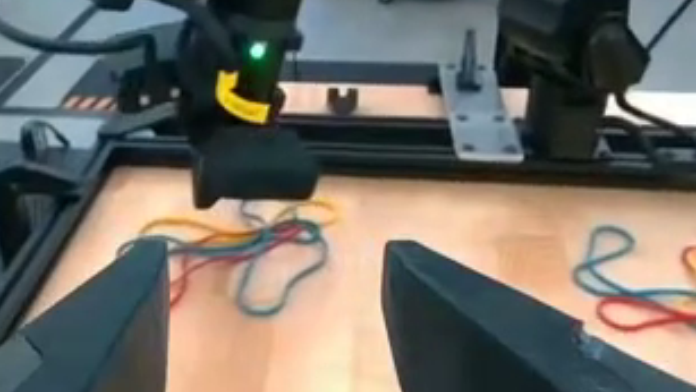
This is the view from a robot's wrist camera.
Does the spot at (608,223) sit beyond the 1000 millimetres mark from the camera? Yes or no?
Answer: No.
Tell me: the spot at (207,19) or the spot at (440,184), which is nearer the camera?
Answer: The spot at (207,19).
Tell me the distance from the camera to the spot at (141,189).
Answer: Around 574 millimetres.
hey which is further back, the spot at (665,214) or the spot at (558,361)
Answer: The spot at (665,214).
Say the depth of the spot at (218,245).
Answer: Around 518 millimetres.
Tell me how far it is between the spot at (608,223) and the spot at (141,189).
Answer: Around 347 millimetres.
